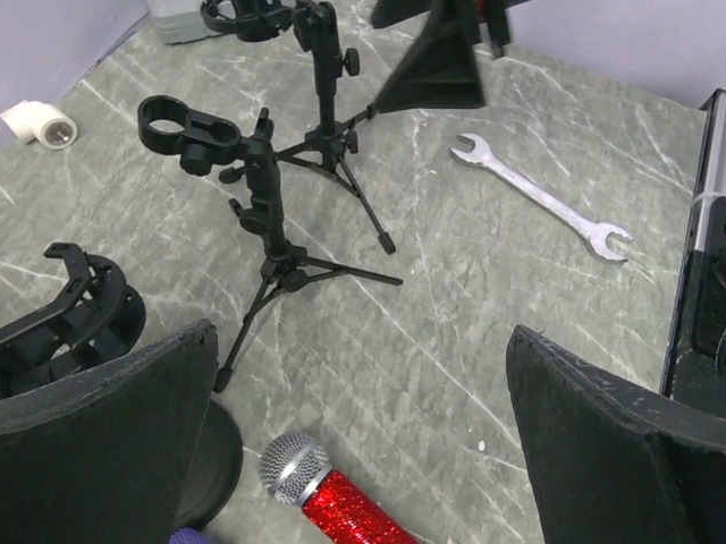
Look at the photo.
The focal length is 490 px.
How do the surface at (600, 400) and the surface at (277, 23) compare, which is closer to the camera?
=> The surface at (600, 400)
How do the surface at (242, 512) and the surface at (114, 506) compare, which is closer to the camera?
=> The surface at (114, 506)
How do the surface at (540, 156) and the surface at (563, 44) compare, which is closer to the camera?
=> The surface at (540, 156)
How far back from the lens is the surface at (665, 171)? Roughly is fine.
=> 0.56 meters
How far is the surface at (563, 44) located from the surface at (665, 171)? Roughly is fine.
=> 0.24 meters
